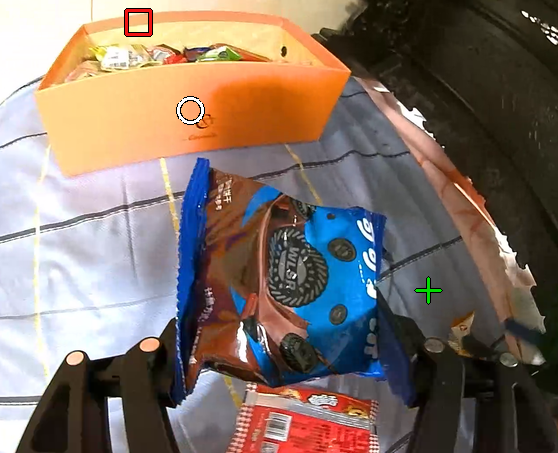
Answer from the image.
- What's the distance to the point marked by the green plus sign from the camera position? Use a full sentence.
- The estimated depth of the point marked by the green plus sign from the camera is 0.278 m.
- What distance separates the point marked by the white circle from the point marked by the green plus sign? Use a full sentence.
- From the point marked by the white circle to the point marked by the green plus sign it is 0.327 m.
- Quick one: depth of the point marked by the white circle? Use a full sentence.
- Seen from the camera, the point marked by the white circle lies at a depth of 0.242 m.
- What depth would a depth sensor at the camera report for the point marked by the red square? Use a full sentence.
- In this image, the depth of the point marked by the red square is roughly 0.278 m.
